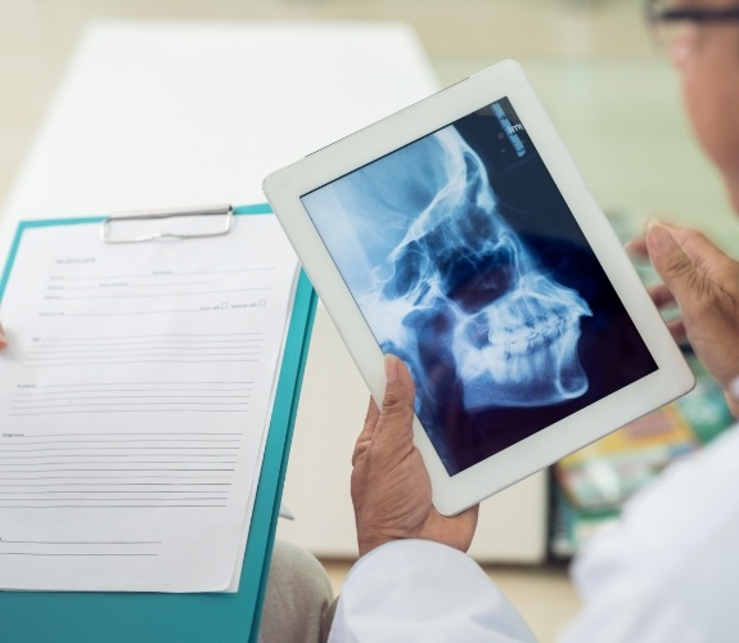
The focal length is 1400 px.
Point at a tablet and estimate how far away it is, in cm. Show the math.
Pixel: (480, 284)
Edges: (372, 126), (587, 443)
Apparent span = sqrt((587 - 372)^2 + (443 - 126)^2) = 383 px
Actual span ≈ 25.0 cm
Distance from the camera = focal length * actual span / apparent span = 1400 * 25.0 / 383 = 91.4 cm
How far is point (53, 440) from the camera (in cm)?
91.9
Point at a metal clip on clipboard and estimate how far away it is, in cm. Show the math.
Pixel: (167, 224)
Edges: (100, 229), (233, 219)
Apparent span = sqrt((233 - 100)^2 + (229 - 219)^2) = 133 px
Actual span ≈ 9.6 cm
Distance from the camera = focal length * actual span / apparent span = 1400 * 9.6 / 133 = 101.1 cm
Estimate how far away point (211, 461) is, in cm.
89.8
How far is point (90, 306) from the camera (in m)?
0.975
